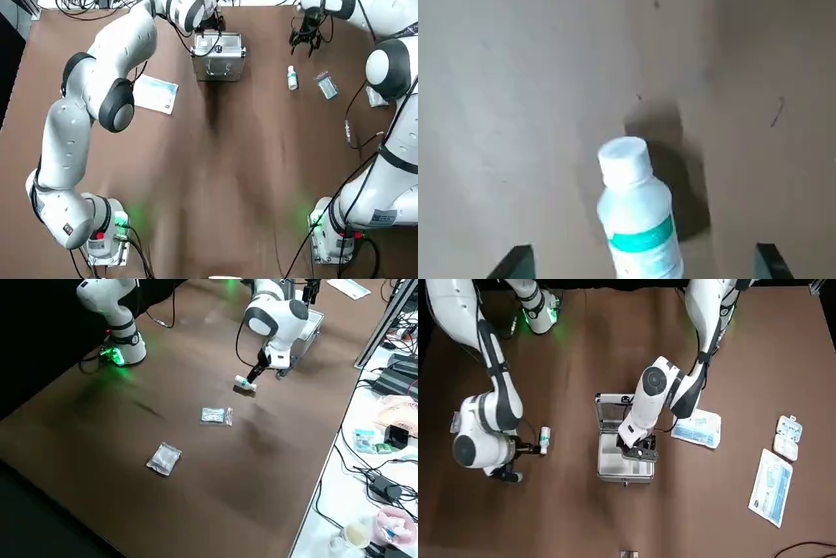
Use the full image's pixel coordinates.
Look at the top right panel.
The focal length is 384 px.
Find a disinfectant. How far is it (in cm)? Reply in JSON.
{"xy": [635, 219], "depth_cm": 22.3}
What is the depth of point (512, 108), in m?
0.24
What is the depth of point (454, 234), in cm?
28.3
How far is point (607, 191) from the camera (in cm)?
23.2
